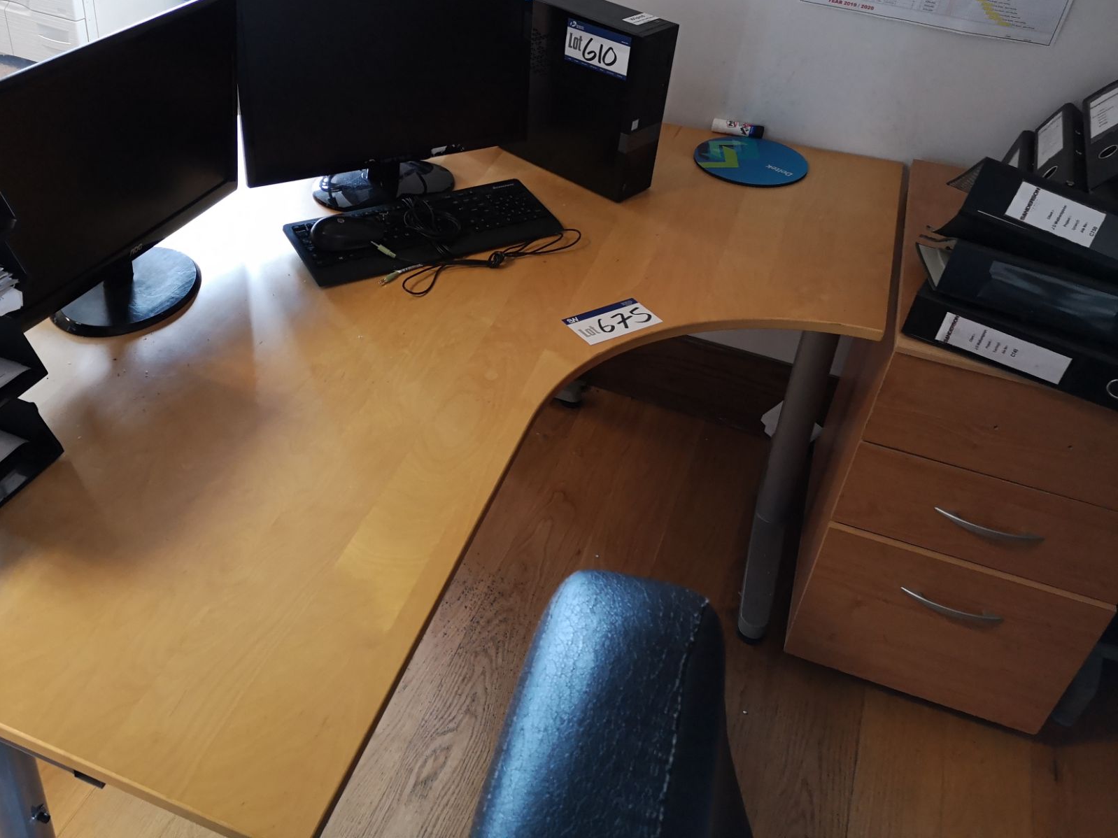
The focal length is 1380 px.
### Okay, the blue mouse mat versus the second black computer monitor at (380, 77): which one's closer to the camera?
second black computer monitor

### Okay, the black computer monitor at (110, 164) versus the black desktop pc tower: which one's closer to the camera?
black computer monitor

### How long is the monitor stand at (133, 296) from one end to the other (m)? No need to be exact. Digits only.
0.2

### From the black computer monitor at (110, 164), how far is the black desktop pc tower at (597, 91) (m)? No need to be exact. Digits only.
0.9

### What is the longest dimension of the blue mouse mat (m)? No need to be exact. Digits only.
0.2

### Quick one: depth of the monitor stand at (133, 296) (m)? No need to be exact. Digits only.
2.0

